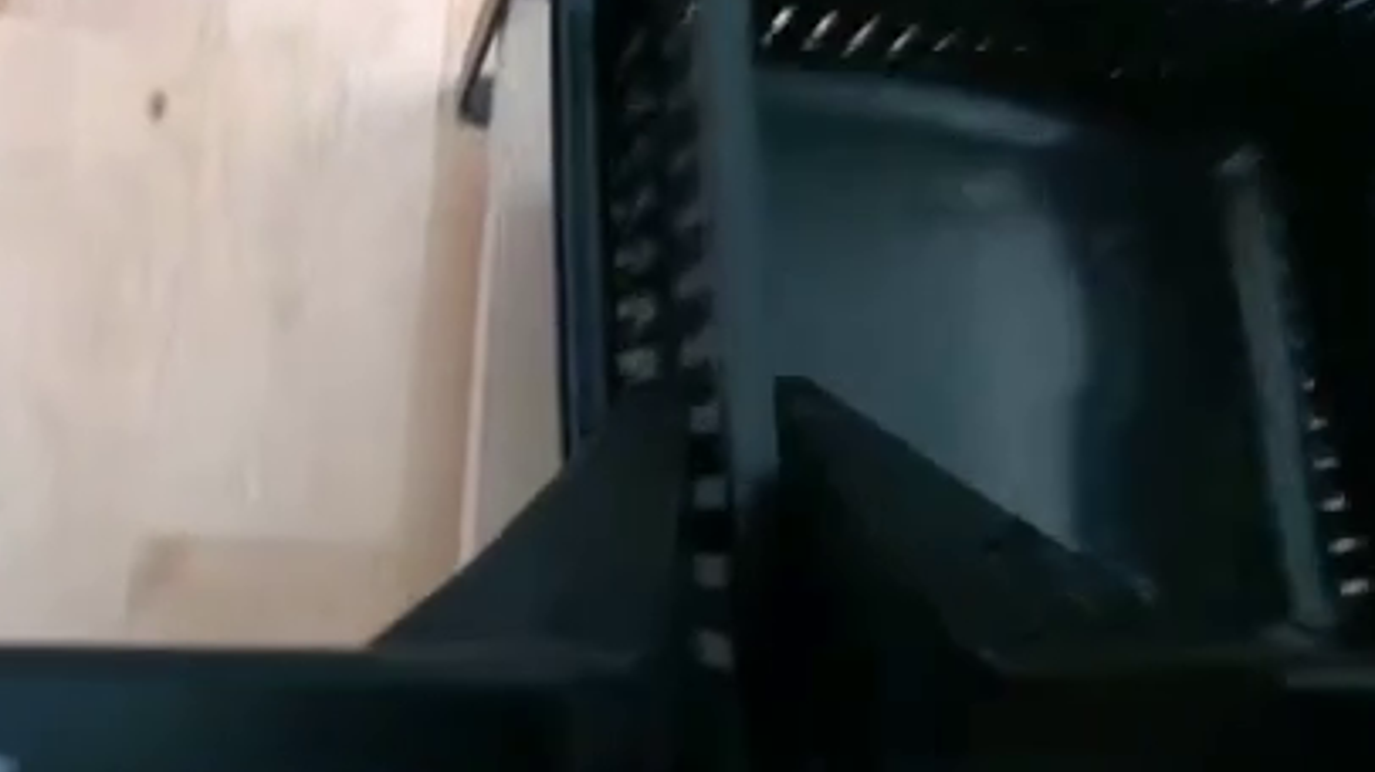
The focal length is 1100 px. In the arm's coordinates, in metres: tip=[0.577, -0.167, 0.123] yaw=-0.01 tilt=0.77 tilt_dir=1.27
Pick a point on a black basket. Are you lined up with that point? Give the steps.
Black basket: pixel (1034, 18)
Where the gripper would land if lowered straight down: (511, 538)
Gap right in the picture ≈ 0.069 m
Gap up in the picture ≈ 0.078 m
Picture right, in the arm's axes = (cos(yaw), sin(yaw)) = (cos(-0.01), sin(-0.01)) = (1.000, -0.010)
Picture up, in the arm's axes = (-sin(yaw), cos(yaw)) = (0.010, 1.000)
Move = gap right × picture right + gap up × picture up = 0.069 × (1.000, -0.010) + 0.078 × (0.010, 1.000) = (0.070, 0.077) m
New position = tip + move = (0.577, -0.167) + (0.070, 0.077) = (0.647, -0.090) m
Distance to move = √(0.070² + 0.077²) = 0.104 m
Lined up (within 0.02 m)? 0.104 ≥ 0.02, so no
